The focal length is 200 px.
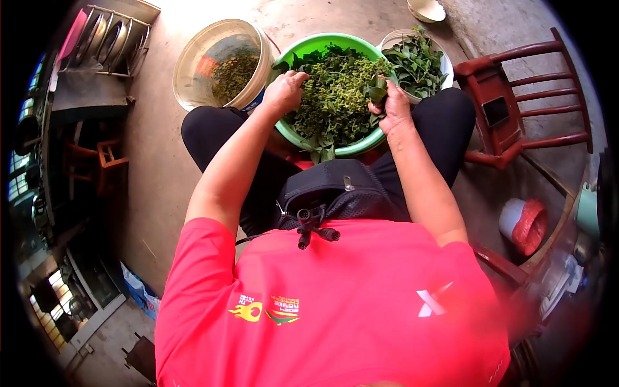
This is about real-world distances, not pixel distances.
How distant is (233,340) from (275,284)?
0.071 metres

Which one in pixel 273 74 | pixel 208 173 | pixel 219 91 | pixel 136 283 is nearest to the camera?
pixel 208 173

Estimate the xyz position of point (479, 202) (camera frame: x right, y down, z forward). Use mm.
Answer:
(857, 27, 740)

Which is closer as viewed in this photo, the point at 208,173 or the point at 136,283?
the point at 208,173

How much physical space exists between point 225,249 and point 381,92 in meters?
0.352

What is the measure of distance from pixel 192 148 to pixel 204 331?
1.156ft

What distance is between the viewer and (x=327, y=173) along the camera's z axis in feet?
1.052

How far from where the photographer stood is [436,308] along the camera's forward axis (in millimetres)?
145

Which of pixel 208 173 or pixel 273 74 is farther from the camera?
pixel 273 74

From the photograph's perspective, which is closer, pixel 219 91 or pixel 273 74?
pixel 273 74

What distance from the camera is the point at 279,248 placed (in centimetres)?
22.2

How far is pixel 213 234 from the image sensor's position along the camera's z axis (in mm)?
217

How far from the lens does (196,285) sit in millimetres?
164

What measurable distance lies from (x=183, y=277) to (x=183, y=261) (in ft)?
0.066

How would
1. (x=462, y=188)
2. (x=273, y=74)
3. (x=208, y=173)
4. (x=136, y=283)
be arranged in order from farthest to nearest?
(x=136, y=283) > (x=462, y=188) > (x=273, y=74) > (x=208, y=173)

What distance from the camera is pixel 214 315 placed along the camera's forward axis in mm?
146

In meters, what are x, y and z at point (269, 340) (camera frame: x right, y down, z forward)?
(-0.036, 0.122, 0.133)

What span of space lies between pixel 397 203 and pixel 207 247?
1.040ft

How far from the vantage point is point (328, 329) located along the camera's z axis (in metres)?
0.145

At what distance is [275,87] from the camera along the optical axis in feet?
1.219

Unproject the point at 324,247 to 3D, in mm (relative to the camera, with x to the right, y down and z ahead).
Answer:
(15, 57, 218)

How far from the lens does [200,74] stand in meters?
0.510

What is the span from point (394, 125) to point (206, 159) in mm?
371
